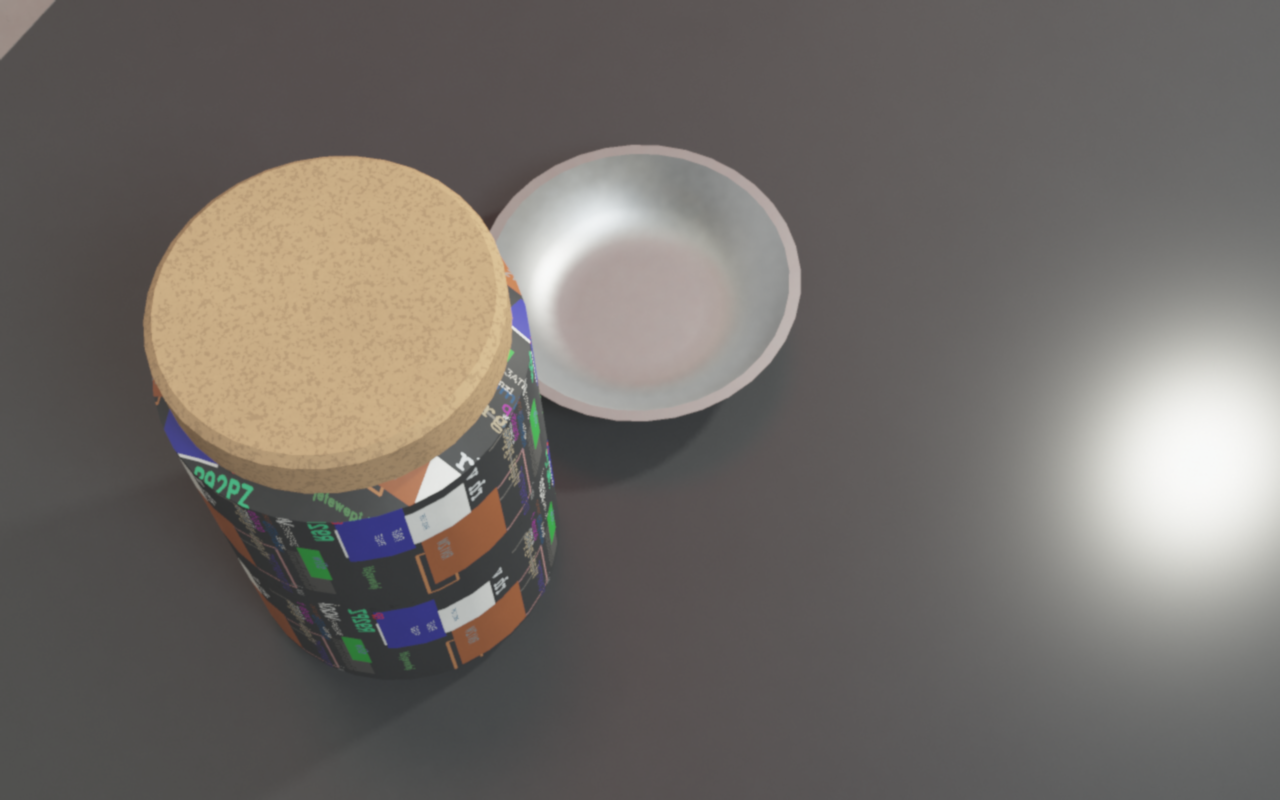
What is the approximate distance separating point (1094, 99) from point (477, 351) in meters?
0.254

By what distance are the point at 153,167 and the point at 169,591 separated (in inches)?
5.32

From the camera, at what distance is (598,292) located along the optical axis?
48.6cm

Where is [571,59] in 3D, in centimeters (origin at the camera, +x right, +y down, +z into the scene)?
(-2.1, -10.3, 52.9)

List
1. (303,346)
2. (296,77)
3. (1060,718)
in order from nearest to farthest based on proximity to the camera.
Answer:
(303,346), (1060,718), (296,77)

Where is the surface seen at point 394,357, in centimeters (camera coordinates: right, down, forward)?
(-4.8, -0.8, 34.2)

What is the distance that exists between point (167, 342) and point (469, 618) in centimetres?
10.6

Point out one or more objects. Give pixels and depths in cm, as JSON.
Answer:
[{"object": "bowl", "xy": [648, 280], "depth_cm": 48.7}]

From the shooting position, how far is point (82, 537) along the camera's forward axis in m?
0.459

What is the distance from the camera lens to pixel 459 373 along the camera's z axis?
34.0cm

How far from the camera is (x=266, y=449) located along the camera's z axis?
13.11 inches

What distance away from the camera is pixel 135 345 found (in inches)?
19.13

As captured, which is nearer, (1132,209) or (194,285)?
(194,285)

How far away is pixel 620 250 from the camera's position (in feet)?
1.614

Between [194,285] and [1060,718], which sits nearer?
[194,285]

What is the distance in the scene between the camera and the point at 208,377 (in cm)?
34.1

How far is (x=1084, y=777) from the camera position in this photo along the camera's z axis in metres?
0.423
